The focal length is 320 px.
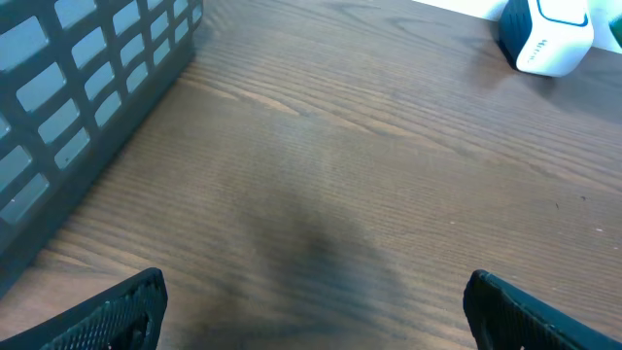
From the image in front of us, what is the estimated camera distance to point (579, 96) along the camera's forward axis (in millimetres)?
412

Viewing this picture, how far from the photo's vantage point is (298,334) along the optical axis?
18.6 cm

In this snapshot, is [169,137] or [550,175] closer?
[169,137]

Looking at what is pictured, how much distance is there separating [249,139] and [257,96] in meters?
0.057

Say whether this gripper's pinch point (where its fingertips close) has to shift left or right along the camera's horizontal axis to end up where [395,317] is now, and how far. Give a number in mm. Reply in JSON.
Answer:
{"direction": "right", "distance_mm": 54}

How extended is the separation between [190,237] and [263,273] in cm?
5.5

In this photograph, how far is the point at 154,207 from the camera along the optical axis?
220 millimetres

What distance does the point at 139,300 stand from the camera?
8.5cm

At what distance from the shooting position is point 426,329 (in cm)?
20.1

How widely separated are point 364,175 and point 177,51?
0.636ft

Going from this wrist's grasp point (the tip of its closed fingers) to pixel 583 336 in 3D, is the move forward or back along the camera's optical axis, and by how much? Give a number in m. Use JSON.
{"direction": "back", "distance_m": 0.037}

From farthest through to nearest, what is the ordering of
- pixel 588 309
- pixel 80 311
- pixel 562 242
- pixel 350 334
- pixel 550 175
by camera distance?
pixel 550 175
pixel 562 242
pixel 588 309
pixel 350 334
pixel 80 311

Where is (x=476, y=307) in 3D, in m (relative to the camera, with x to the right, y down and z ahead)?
(0.047, 0.038, 0.089)

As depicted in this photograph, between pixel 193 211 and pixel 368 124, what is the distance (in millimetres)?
180

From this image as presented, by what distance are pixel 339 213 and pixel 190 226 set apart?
0.108 metres

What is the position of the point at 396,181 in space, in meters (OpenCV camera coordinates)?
(0.071, 0.005, 0.271)

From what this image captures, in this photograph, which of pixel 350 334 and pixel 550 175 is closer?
pixel 350 334

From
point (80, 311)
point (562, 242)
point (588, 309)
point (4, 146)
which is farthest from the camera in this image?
point (562, 242)

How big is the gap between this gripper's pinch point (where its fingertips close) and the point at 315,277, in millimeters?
119

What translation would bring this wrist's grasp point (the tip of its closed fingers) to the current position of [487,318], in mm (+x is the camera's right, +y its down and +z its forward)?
(48, 5, -12)

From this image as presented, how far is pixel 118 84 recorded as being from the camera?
20.0 cm

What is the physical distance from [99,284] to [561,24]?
0.539m

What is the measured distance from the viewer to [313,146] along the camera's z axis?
280 mm

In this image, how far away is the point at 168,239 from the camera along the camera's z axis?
208 mm

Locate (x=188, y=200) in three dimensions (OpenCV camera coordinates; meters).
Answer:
(-0.090, 0.018, 0.227)

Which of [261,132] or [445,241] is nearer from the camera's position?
[445,241]

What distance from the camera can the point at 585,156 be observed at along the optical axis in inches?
13.27
